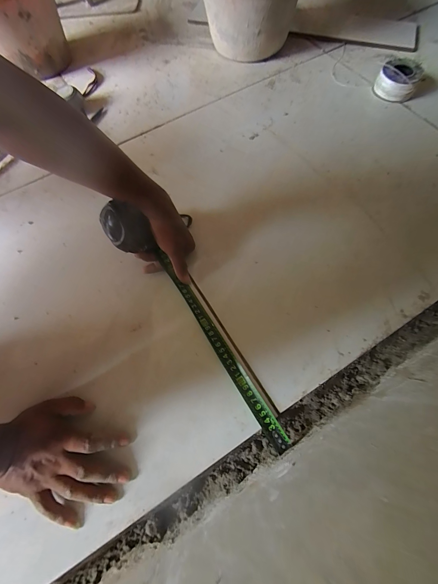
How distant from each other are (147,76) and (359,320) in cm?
78.4

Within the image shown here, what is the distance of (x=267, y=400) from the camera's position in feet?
1.12

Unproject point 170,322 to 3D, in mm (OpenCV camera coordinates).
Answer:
(-74, 47, 382)

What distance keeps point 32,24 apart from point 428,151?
914mm

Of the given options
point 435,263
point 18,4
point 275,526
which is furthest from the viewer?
point 18,4

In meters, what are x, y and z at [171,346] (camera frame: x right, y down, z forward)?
(-0.071, 0.081, 0.371)

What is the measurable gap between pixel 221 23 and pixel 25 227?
2.155 ft

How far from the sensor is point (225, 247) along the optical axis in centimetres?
43.4

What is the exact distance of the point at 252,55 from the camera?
2.118 feet

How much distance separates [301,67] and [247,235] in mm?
531

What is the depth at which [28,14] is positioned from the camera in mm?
554

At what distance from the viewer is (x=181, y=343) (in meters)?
0.37

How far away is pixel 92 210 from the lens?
486mm

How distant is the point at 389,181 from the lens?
46.4 cm

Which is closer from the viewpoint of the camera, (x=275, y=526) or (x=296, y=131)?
(x=275, y=526)

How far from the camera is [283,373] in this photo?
35.2cm

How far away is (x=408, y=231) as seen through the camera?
0.43m

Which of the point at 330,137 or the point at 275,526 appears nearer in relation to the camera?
the point at 275,526

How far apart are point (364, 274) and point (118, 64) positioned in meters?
0.85

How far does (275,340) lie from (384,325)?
0.17 metres

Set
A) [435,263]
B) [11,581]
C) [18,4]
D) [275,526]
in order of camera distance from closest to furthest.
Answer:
[275,526] → [11,581] → [435,263] → [18,4]

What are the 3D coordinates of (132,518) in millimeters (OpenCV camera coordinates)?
(-104, 271, 298)

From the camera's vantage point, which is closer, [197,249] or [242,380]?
[242,380]
